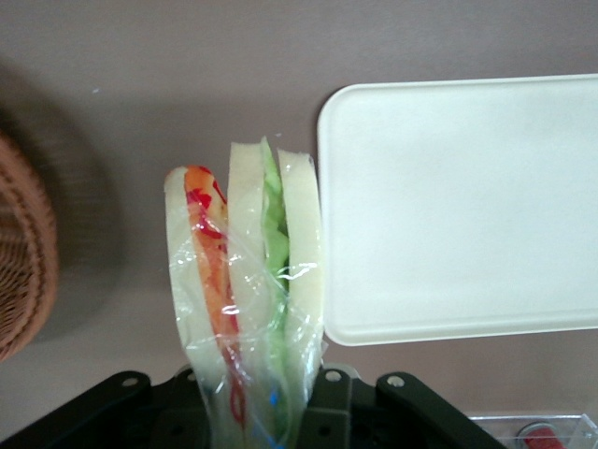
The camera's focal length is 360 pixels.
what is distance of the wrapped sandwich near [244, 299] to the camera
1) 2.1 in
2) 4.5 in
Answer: 2
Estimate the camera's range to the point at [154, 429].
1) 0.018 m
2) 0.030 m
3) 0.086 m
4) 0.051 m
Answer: 3
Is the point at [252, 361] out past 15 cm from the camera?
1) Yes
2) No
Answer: 2
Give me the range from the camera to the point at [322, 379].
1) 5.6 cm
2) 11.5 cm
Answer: 2
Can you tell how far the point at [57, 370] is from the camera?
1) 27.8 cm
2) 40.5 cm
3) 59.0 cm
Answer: 2
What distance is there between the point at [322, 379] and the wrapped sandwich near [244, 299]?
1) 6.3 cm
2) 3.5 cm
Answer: 2
